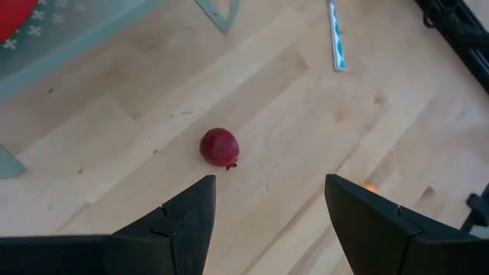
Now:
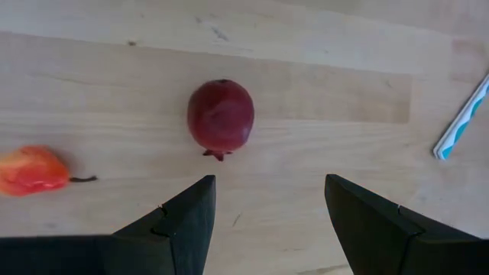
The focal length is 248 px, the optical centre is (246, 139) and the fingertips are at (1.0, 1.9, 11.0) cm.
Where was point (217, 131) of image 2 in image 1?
[223, 154]
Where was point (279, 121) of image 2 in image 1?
[246, 125]
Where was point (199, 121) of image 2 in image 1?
[212, 156]
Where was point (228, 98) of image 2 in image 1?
[216, 137]
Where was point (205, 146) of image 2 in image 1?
[224, 165]
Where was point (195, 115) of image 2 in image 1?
[209, 156]
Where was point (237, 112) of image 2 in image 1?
[224, 140]
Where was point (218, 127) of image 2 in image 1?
[221, 153]
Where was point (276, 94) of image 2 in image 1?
[234, 115]
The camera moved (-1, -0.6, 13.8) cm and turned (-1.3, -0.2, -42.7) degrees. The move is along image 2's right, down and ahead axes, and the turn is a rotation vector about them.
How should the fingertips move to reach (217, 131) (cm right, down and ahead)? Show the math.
Same point in image 1: (223, 154)
Lens distortion: small
Corrected for the turn = (223, 154) rotated by (1.3, 0.2, 42.7) degrees = (222, 130)
Shift in x = 222 − 217 = 5 px, too small to triangulate
Estimated depth ≈ 15.5 cm
Right of the camera = (x − centre x) × depth ÷ focal length = (217 − 246) × 15.5 ÷ 248 = -1.8 cm
Down from the camera = (y − centre y) × depth ÷ focal length = (131 − 139) × 15.5 ÷ 248 = -0.5 cm
From the fingertips = (right, down, depth) − fingertips = (-1.8, -0.5, 15.5) − (1.0, 1.9, 11.0) = (-2.8, -2.4, 4.5) cm
If I closed now, would that point be between the fingertips? no
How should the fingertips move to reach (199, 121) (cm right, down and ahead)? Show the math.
Same point in image 1: (212, 156)
Lens distortion: small, but there's too little parallax to triangulate reliably
Estimated depth ≈ 15.7 cm
Right of the camera = (x − centre x) × depth ÷ focal length = (199 − 246) × 15.7 ÷ 248 = -3.0 cm
Down from the camera = (y − centre y) × depth ÷ focal length = (121 − 139) × 15.7 ÷ 248 = -1.1 cm
From the fingertips = (right, down, depth) − fingertips = (-3.0, -1.1, 15.7) − (1.0, 1.9, 11.0) = (-4.0, -3.0, 4.7) cm
If I closed now, would that point be between the fingertips? no
